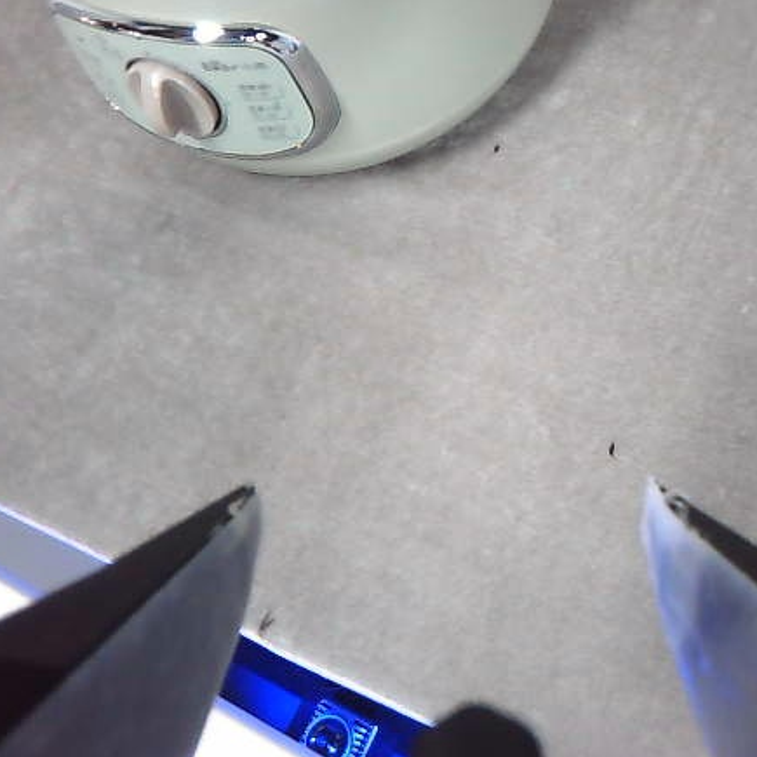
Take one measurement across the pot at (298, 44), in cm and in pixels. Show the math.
Real span ≈ 20.4 cm
Edges: (75, 57), (522, 57)
Span in pixels = 522 − 75 = 447 px
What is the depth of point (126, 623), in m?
0.084
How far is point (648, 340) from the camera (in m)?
0.348
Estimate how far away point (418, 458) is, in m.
0.343
